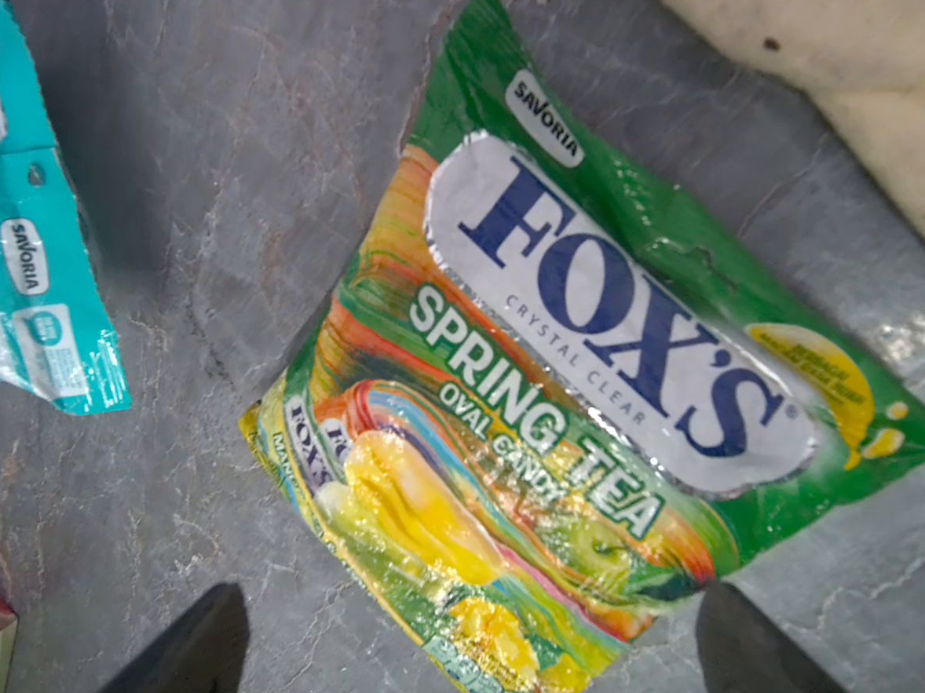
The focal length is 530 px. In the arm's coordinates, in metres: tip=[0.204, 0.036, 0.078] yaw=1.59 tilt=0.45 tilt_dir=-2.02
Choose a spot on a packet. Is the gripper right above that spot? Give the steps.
Packet: pixel (564, 412)
Spot straight below the gripper: (520, 502)
Gap right in the picture: about 0.008 m
Gap up in the picture: about 0.023 m
Picture right, in the arm's axes = (cos(yaw), sin(yaw)) = (cos(1.59), sin(1.59)) = (-0.019, 1.000)
Picture up, in the arm's axes = (-sin(yaw), cos(yaw)) = (-1.000, -0.019)
Move = gap right * picture right + gap up * picture up = 0.008 * (-0.019, 1.000) + 0.023 * (-1.000, -0.019) = (-0.023, 0.008) m
New position = tip + move = (0.204, 0.036) + (-0.023, 0.008) = (0.181, 0.044) m
Length of the move = sqrt((-0.023)^2 + 0.008^2) = 0.024 m
Lined up (within 0.02 m)? 0.024 >= 0.02, so no
